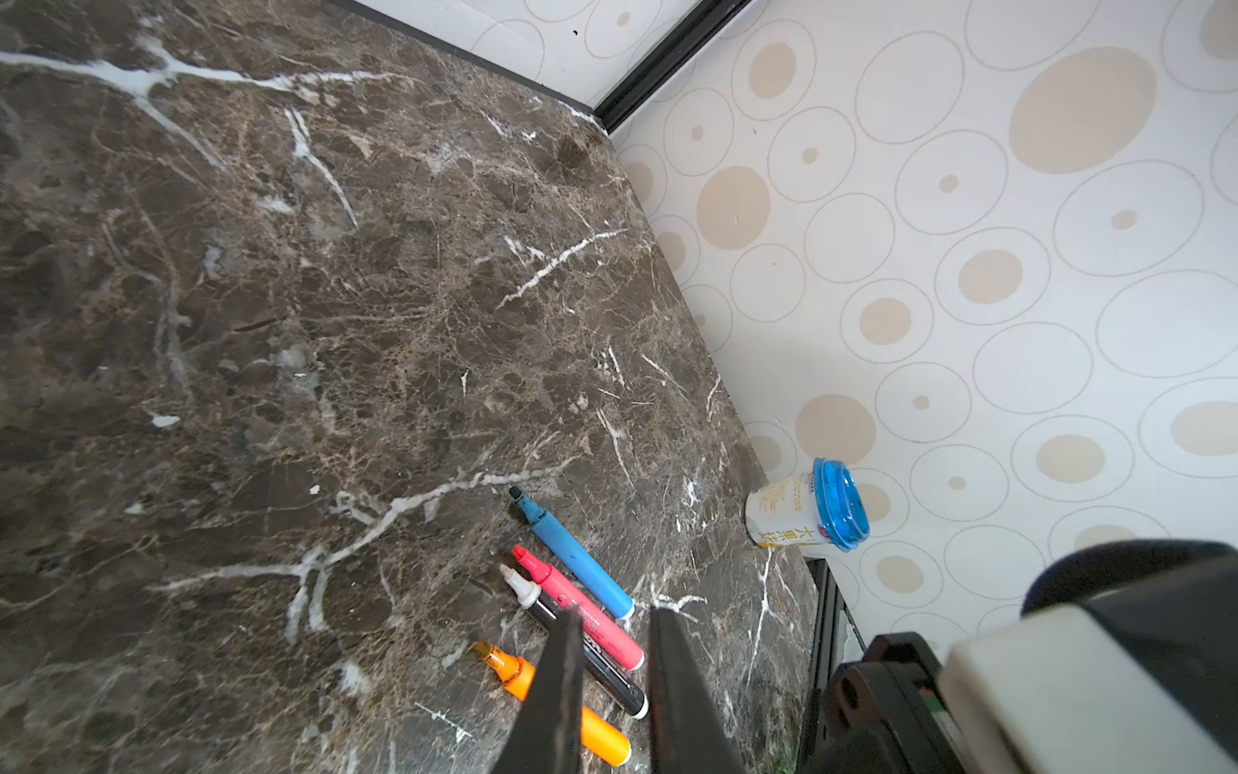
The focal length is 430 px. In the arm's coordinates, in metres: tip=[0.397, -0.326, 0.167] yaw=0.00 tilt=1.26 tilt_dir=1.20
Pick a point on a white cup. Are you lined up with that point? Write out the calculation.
White cup: pixel (786, 513)
Going straight down, the gripper lands at: (339, 674)
Gap right in the image ≈ 0.395 m
Gap up in the image ≈ 0.158 m
Image right, in the arm's axes = (cos(yaw), sin(yaw)) = (cos(0.00), sin(0.00)) = (1.000, 0.000)
Image up, in the arm's axes = (-sin(yaw), cos(yaw)) = (0.000, 1.000)
Move = gap right × image right + gap up × image up = 0.395 × (1.000, 0.000) + 0.158 × (0.000, 1.000) = (0.395, 0.158) m
Target = tip + move = (0.397, -0.326) + (0.395, 0.158) = (0.792, -0.168) m
Length of the move = √(0.395² + 0.158²) = 0.425 m
Lined up (within 0.02 m)? 0.425 ≥ 0.02, so no
